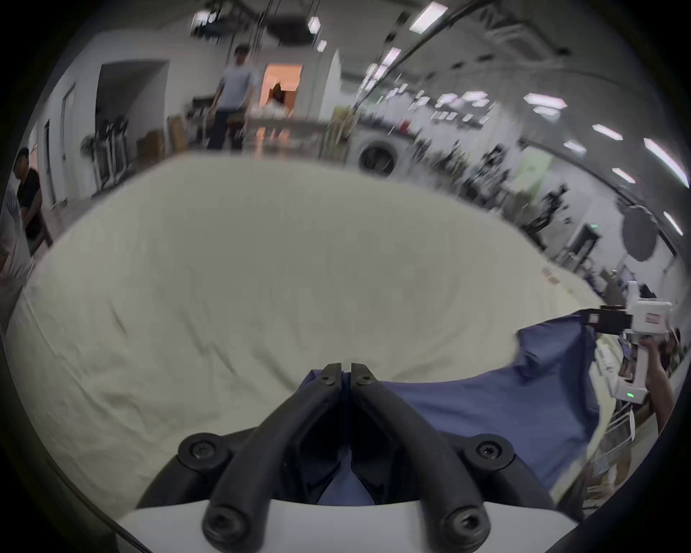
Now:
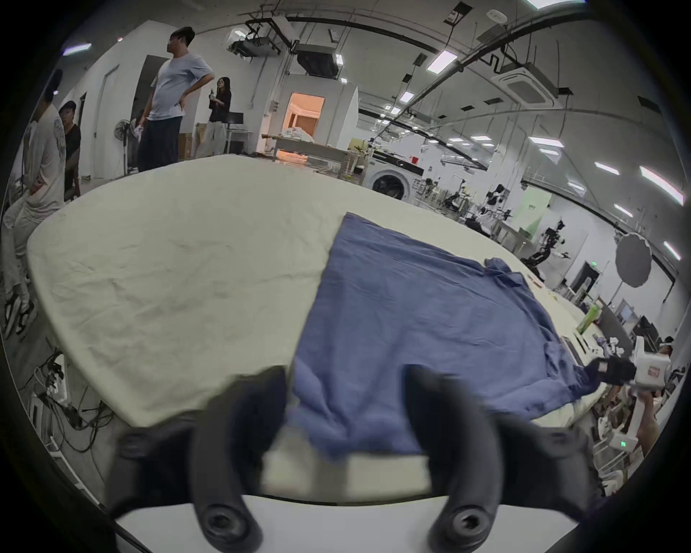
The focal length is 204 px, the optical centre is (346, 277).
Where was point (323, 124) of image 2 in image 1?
[303, 92]
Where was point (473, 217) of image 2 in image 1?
[469, 181]
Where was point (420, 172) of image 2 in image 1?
[411, 139]
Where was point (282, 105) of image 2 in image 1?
[256, 82]
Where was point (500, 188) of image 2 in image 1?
[497, 149]
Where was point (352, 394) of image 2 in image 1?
out of view
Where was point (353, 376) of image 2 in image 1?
out of view
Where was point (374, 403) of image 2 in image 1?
out of view
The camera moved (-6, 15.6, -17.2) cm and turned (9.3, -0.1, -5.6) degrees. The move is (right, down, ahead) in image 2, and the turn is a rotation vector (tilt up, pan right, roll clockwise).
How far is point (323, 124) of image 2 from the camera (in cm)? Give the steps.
In image 1: (303, 92)
Lens distortion: too large to triangulate
Depth ≈ 538.8 cm
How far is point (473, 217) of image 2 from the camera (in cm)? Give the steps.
In image 1: (469, 181)
Lens distortion: too large to triangulate
Depth ≈ 453.1 cm
